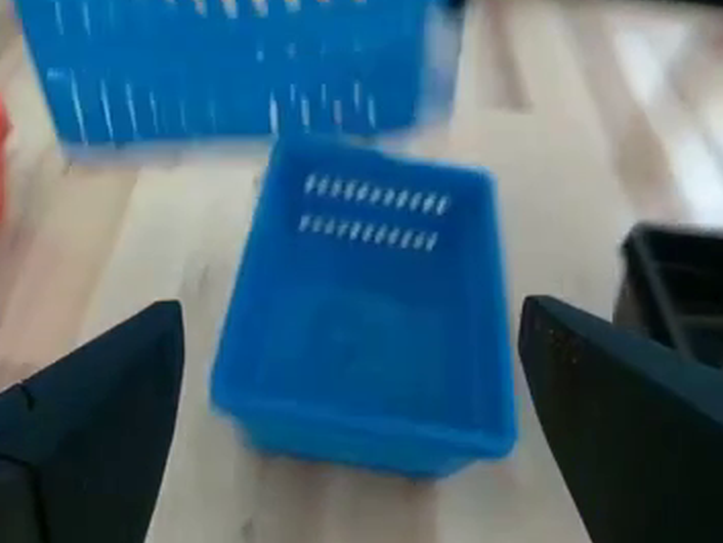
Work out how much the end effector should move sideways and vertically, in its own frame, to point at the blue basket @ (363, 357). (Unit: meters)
Right: 0.025 m, down: 0.123 m.

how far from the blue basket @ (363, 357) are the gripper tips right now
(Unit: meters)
0.226 m.

